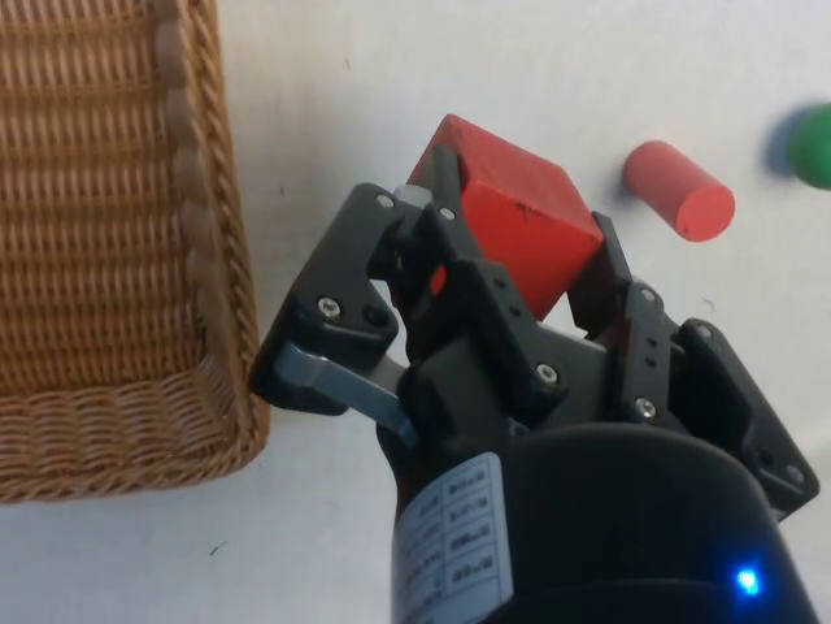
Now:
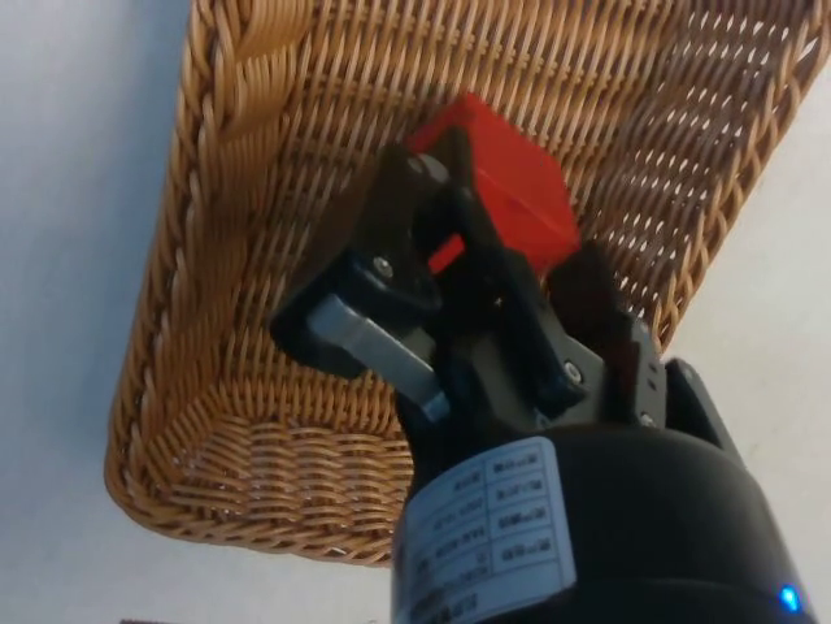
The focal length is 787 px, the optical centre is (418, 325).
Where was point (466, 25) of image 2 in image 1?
out of view
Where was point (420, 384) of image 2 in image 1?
moved
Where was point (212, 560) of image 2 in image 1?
[48, 523]
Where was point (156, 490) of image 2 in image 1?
out of view
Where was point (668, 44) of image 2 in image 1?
out of view
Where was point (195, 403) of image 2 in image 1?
out of view
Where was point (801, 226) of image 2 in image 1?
[413, 90]
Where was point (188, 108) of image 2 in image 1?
out of view
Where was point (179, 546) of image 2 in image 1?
[13, 517]
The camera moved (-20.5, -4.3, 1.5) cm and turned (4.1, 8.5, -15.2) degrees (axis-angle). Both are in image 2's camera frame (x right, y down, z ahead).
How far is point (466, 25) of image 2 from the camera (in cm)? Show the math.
Match in image 1: out of view, so can't triangulate
Depth ≈ 28.0 cm
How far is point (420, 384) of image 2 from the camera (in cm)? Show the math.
Match in image 1: it moved, so can't triangulate
Depth ≈ 14.7 cm
